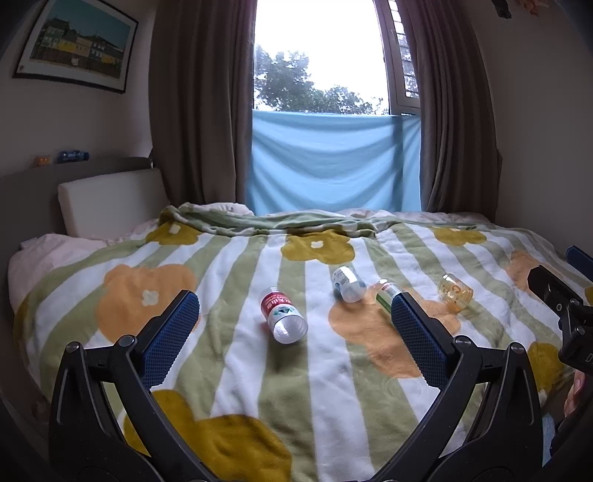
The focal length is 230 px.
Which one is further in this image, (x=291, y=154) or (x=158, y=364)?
(x=291, y=154)

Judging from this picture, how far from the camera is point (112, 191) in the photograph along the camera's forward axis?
2.354 feet

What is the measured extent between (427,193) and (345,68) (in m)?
0.927

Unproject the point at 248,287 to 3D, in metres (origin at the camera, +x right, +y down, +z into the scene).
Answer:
(-0.122, 0.150, 0.553)

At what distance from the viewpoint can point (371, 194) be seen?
4.389ft

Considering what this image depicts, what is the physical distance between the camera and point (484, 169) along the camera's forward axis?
106.9 cm

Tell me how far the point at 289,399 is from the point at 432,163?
132.8cm

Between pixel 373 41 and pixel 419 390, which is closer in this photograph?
pixel 419 390

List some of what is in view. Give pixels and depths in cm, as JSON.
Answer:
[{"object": "striped flower blanket", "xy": [237, 375], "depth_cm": 29.4}, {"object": "white cushion", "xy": [111, 202], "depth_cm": 71.1}, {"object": "blue-and-white cup", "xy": [348, 284], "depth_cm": 48.0}, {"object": "blue cloth", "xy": [333, 163], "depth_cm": 128.8}, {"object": "green-labelled cup", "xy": [385, 293], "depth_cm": 43.5}, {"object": "amber cup", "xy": [455, 292], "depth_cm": 40.0}]

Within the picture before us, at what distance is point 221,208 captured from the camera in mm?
956

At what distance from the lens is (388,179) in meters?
1.317

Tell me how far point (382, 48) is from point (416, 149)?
74.4cm

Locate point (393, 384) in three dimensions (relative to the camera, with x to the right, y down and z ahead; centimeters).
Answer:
(14.7, 23.9, 26.6)

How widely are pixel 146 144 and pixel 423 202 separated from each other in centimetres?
169.2

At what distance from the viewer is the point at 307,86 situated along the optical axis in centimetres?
119.4

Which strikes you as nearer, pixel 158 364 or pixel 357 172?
pixel 158 364

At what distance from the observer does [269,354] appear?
0.350 metres

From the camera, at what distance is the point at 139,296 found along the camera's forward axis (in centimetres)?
40.8
